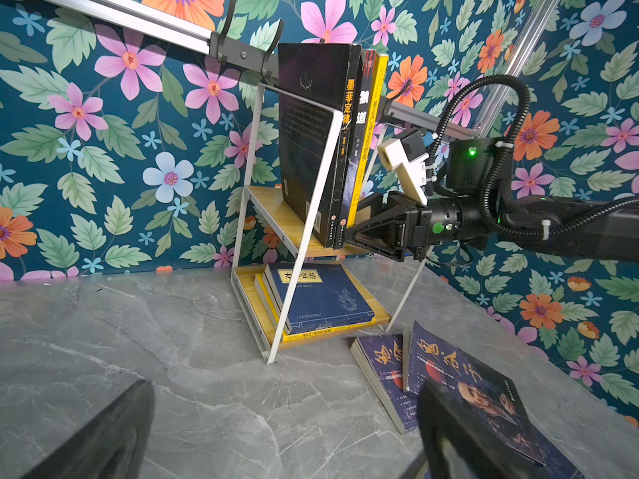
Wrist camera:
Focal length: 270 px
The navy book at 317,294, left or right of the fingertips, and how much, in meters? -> 0.061 m right or so.
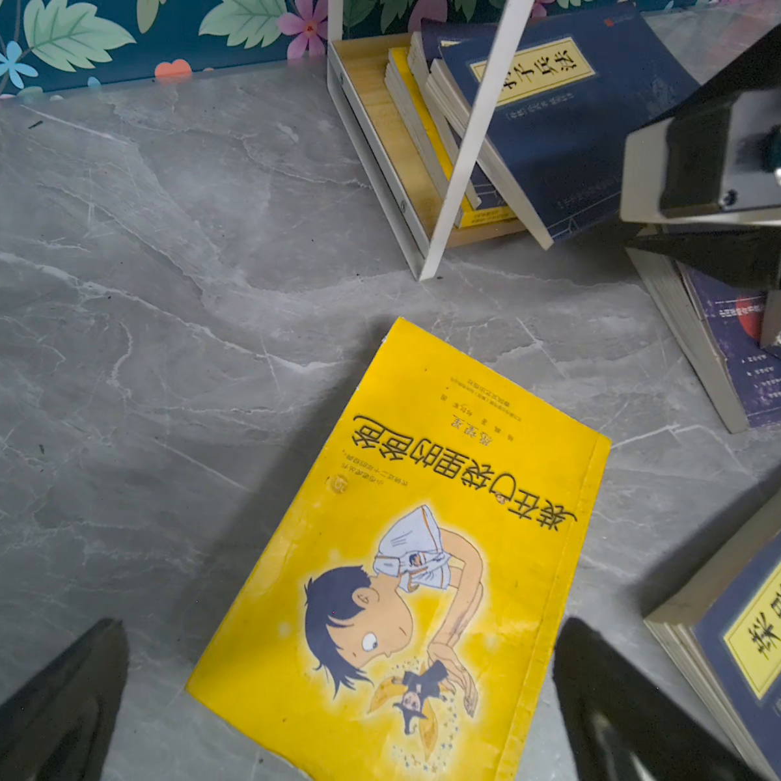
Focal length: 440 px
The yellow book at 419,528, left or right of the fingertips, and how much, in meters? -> 0.041 m right or so.
